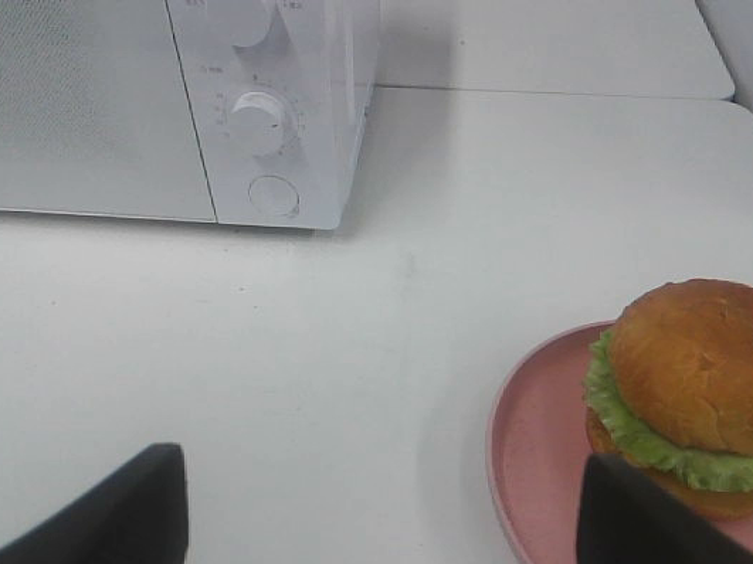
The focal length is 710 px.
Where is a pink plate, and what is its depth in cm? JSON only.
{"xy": [538, 447], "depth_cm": 40.5}
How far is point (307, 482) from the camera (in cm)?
39.6
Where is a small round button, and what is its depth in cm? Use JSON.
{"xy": [272, 194], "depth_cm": 49.7}
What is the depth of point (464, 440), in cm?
41.2
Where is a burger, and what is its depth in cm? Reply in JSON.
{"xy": [705, 379], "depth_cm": 32.1}
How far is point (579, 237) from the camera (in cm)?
52.8
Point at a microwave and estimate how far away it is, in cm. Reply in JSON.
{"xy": [156, 109], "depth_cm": 45.5}
